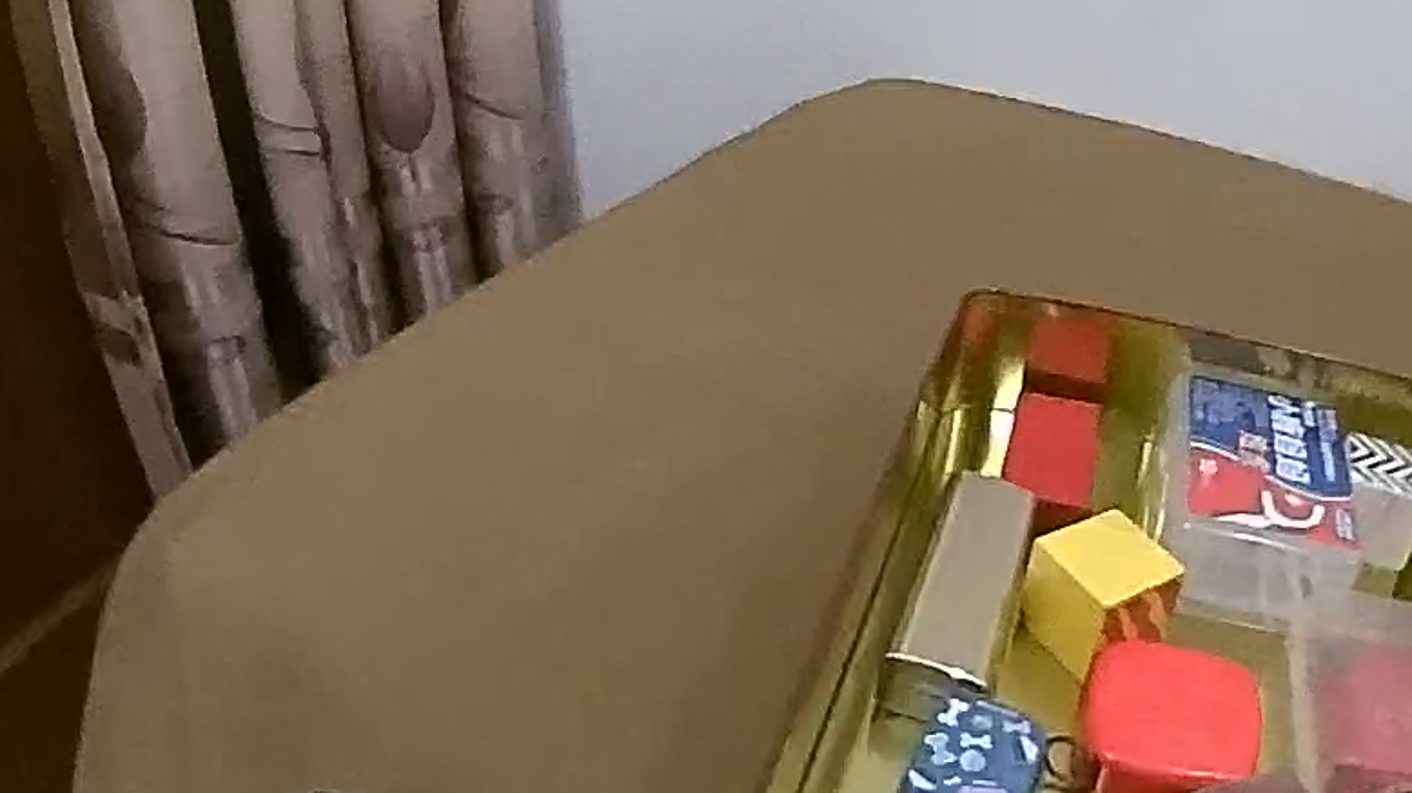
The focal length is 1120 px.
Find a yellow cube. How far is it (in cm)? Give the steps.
Position in the image: (1100, 583)
Endpoints: (1035, 649), (1148, 536)
Apparent size = sqrt((1148 - 1035)^2 + (649 - 536)^2) = 160 px
Physical size: about 4.0 cm
Distance = focal length * physical size / apparent size = 1120 * 4.0 / 160 = 28.0 cm
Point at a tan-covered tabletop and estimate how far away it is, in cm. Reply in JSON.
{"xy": [547, 628], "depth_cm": 28.3}
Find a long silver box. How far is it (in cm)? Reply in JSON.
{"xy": [973, 583], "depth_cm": 27.1}
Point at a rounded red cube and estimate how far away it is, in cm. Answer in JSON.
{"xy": [1173, 719], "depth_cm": 24.0}
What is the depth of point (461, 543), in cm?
30.6
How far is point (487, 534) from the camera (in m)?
0.310
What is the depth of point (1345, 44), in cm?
55.5
